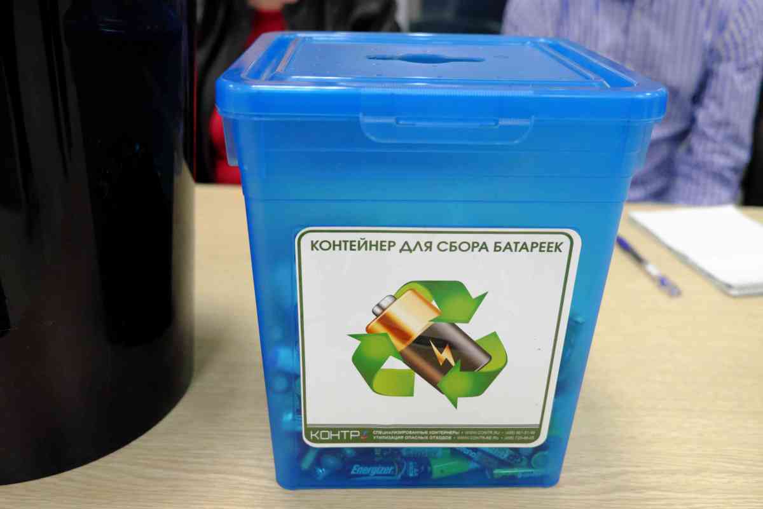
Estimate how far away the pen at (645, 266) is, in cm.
71.8
